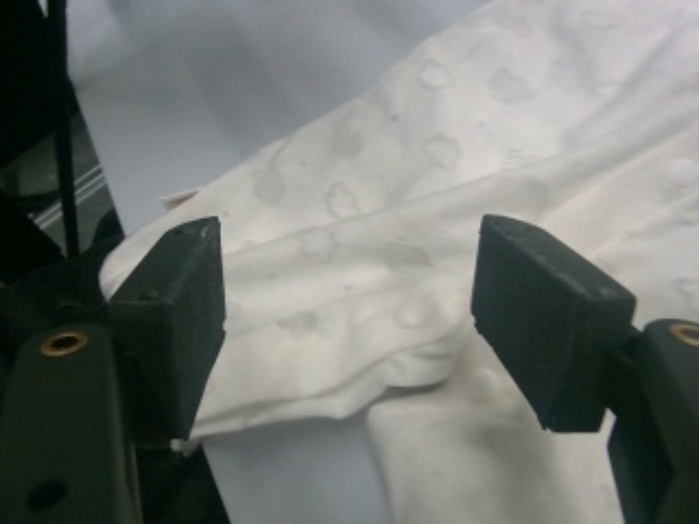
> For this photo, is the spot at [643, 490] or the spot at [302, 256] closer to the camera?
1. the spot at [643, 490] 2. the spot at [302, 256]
1
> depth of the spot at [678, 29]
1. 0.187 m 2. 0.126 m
1
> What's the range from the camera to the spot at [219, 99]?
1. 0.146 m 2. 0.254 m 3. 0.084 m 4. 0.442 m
2
